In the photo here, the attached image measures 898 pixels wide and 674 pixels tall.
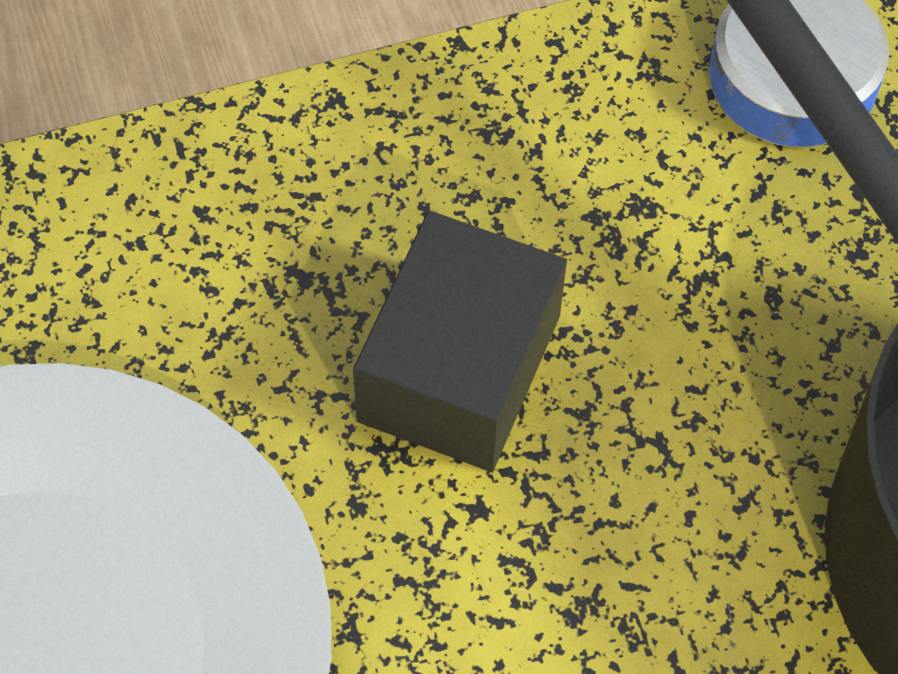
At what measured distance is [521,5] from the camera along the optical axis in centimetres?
201.3

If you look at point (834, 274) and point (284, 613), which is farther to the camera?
point (834, 274)

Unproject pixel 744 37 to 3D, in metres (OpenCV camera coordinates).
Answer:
(0.145, -0.147, 1.010)

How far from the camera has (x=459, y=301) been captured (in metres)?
0.916

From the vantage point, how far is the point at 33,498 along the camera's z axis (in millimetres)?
928

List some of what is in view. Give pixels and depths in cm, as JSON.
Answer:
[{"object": "box", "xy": [459, 340], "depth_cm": 90.7}]

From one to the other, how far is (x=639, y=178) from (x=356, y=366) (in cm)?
19.7

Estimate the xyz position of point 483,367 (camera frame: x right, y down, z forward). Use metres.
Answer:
(0.015, 0.013, 0.901)

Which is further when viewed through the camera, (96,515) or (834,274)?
(834,274)

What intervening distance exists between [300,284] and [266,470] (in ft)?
0.354

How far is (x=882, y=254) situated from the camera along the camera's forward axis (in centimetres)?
99.5

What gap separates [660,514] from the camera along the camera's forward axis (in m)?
0.932

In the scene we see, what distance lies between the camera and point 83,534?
92.1 cm

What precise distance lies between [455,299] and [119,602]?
0.653 feet

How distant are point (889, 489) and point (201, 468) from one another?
31.1 centimetres

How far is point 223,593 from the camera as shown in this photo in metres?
0.905

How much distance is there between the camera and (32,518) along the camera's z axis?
92.4 cm
